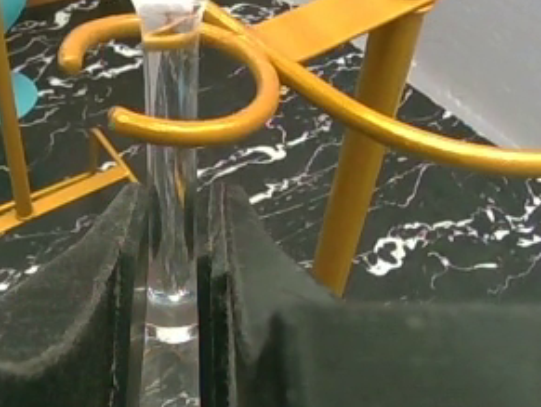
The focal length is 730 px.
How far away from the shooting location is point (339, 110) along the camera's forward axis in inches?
4.59

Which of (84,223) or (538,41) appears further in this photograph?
(538,41)

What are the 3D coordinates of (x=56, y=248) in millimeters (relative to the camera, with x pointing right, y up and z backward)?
(-146, -30, -496)

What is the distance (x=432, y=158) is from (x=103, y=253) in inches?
2.02

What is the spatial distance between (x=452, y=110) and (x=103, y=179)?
34.9 cm

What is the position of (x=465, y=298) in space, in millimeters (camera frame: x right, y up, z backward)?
(135, -64, -528)

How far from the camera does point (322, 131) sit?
631 millimetres

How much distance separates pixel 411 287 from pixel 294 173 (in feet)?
0.423

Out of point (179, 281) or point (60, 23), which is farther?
point (60, 23)

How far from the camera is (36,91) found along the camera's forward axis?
608 mm

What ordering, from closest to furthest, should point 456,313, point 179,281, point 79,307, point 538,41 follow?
point 456,313 < point 79,307 < point 179,281 < point 538,41

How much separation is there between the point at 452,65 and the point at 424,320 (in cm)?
68.2

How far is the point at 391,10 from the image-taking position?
0.139 meters

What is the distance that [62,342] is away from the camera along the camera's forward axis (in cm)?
6.7

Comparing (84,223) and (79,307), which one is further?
(84,223)

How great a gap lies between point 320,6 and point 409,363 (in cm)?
11.1

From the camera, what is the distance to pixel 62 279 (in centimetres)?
9.2

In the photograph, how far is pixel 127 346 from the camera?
4.20 inches

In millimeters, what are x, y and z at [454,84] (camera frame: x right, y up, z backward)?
(172, 112, -689)

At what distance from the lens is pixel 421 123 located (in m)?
0.659

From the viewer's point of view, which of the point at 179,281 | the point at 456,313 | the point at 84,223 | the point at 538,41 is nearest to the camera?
the point at 456,313

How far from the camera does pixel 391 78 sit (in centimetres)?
15.3

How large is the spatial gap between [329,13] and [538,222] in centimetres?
50.2
